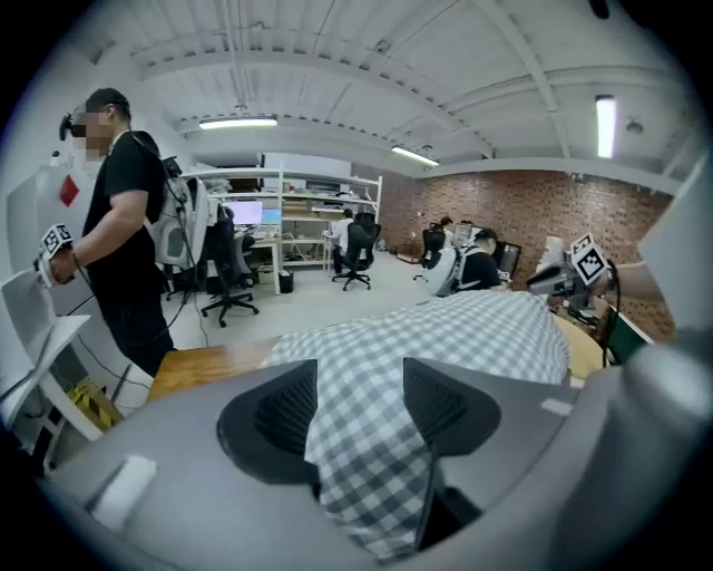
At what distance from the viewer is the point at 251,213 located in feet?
6.206

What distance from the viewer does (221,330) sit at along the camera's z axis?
3.797ft

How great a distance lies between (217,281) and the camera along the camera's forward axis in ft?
3.781

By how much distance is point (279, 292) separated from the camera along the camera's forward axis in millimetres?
1862

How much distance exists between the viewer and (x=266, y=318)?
4.724 ft

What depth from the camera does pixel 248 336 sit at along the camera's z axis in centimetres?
118.8

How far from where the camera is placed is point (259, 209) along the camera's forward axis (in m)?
1.932
